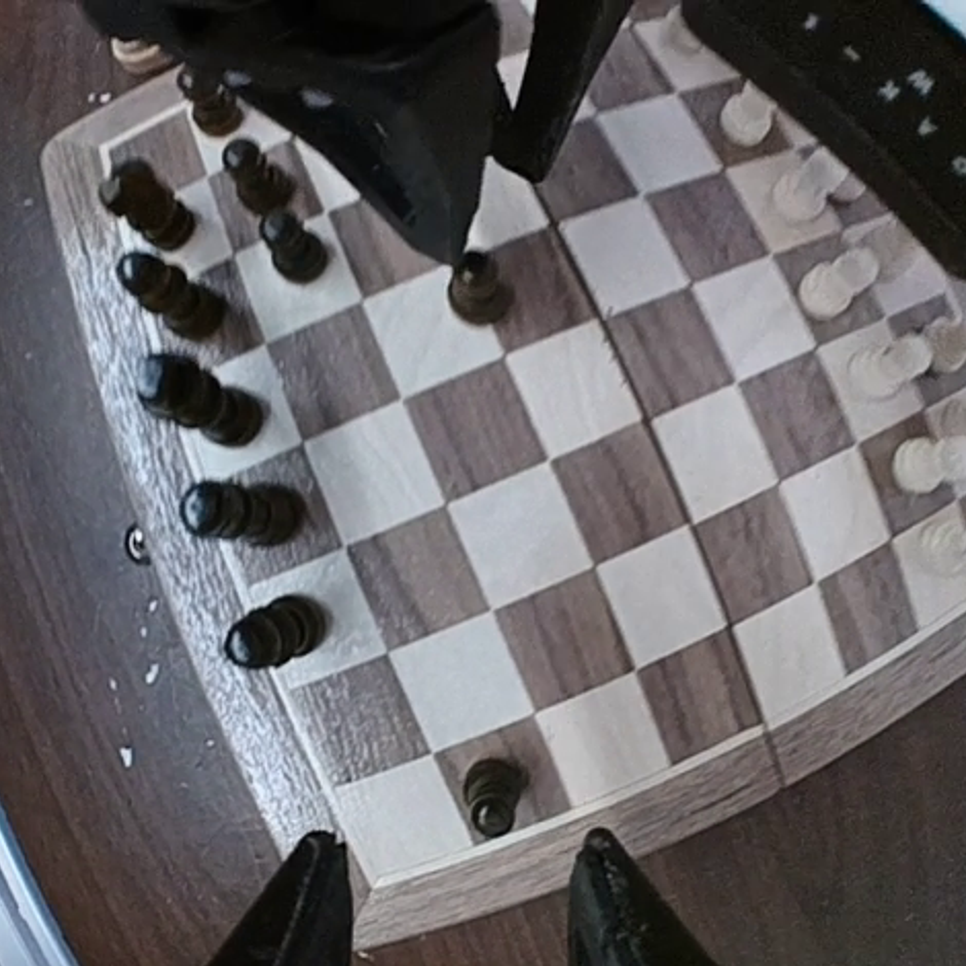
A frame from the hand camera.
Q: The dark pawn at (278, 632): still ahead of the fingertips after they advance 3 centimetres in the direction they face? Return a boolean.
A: true
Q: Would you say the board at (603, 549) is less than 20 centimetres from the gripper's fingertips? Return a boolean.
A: true
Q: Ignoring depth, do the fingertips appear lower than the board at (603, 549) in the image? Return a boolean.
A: true
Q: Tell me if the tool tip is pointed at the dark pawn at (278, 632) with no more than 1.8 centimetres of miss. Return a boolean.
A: false
